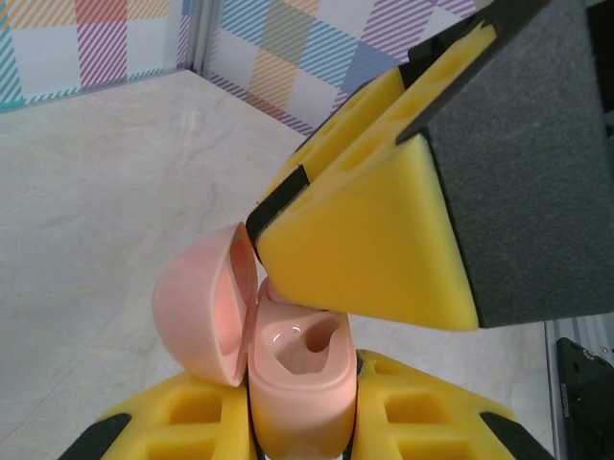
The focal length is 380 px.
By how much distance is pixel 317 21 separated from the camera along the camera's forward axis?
637 millimetres

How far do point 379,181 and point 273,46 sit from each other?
717 mm

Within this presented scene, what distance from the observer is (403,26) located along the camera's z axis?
1.913 ft

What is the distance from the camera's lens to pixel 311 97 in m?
0.706

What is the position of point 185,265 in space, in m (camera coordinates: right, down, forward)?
(-0.021, 0.006, 0.067)

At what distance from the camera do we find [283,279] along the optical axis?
7.7 centimetres

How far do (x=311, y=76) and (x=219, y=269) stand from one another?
687 mm

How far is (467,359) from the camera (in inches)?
15.97

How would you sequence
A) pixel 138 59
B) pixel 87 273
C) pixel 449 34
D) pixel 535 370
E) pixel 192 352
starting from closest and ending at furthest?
1. pixel 192 352
2. pixel 449 34
3. pixel 87 273
4. pixel 535 370
5. pixel 138 59

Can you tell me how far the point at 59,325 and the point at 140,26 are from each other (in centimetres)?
51.9

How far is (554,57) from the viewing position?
5.4 centimetres

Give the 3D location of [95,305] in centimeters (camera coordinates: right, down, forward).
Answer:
(-17.3, 6.2, 31.5)

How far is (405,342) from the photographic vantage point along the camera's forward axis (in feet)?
1.296

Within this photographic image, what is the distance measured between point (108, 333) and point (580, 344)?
0.561m

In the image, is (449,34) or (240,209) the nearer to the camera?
(449,34)

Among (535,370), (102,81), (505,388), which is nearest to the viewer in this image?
(505,388)

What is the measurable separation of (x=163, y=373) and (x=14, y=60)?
44.4cm

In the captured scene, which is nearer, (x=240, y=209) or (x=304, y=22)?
(x=240, y=209)

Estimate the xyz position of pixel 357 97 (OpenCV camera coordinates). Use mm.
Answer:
(17, -40, 112)

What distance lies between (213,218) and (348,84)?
381 millimetres

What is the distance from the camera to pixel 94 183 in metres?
0.416

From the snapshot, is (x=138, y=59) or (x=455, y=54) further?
(x=138, y=59)

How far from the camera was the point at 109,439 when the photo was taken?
0.178 ft
